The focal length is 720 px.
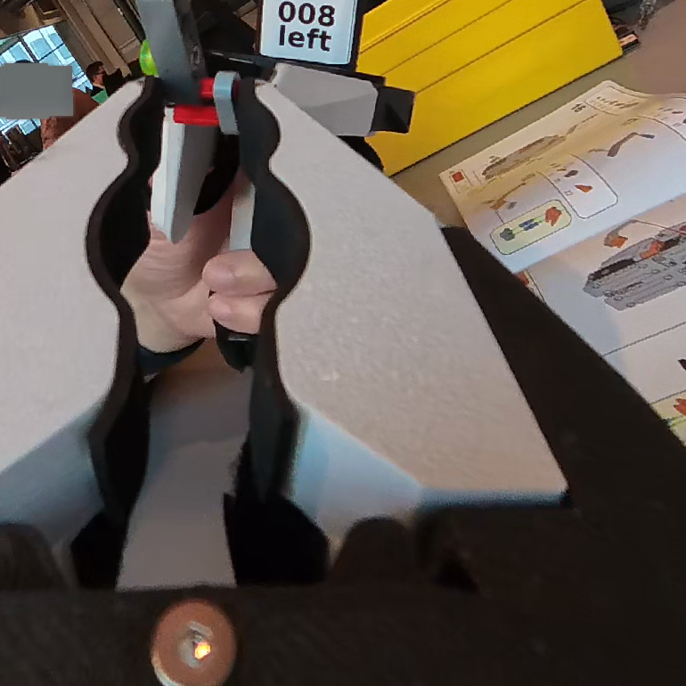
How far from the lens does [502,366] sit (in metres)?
0.08

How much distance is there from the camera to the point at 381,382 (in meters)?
0.08

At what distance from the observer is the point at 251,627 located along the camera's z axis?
0.192ft

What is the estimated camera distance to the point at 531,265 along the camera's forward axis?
1.154 ft

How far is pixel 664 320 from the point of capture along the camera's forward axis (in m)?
0.28

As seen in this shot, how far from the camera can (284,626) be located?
0.06 meters

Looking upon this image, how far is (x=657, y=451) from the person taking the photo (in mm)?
79
